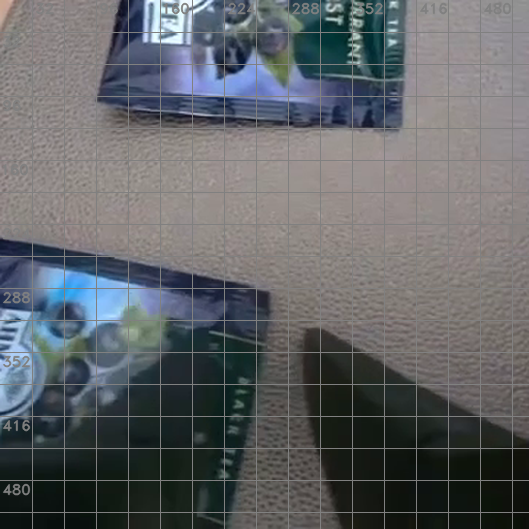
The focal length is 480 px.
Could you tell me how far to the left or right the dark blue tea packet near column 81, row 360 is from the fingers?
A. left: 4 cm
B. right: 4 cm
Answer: A.
